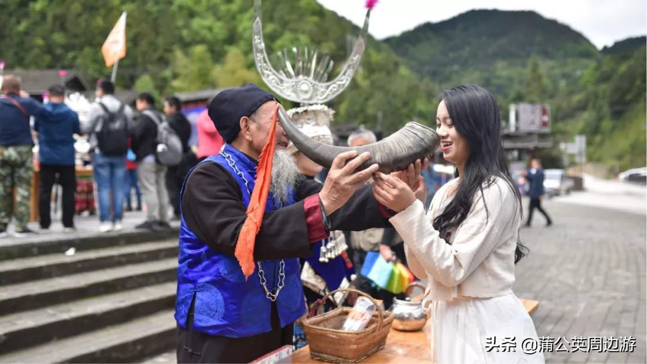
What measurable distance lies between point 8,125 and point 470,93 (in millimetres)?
5954

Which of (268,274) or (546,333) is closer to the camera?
(268,274)

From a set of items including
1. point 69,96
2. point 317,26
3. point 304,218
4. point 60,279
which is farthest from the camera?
point 317,26

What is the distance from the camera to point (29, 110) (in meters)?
6.46

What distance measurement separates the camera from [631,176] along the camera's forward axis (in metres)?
36.2

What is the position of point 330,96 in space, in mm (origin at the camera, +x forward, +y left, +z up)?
(4691, -59, 742)

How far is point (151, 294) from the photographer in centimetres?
582

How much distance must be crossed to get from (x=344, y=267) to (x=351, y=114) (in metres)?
42.3

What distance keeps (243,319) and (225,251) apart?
292 mm

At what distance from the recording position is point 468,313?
1.98 meters

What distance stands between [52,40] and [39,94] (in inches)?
718

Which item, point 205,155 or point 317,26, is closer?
point 205,155

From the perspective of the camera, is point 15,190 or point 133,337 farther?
point 15,190

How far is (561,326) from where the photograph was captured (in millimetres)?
5941

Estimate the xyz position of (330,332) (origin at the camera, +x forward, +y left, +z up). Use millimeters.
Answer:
(2580, -36, -715)

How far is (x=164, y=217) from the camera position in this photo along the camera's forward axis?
7.62 meters

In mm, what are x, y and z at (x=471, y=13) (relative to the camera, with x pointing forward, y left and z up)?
(3645, -994, 1131)

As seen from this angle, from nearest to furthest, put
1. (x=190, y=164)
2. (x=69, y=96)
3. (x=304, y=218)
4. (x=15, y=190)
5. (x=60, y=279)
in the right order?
(x=304, y=218), (x=60, y=279), (x=15, y=190), (x=190, y=164), (x=69, y=96)

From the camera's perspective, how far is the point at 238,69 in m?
44.7

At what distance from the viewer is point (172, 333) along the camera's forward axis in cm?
531

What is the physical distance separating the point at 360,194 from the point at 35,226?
705cm

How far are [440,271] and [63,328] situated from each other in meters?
4.07

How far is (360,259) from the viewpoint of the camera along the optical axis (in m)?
5.12
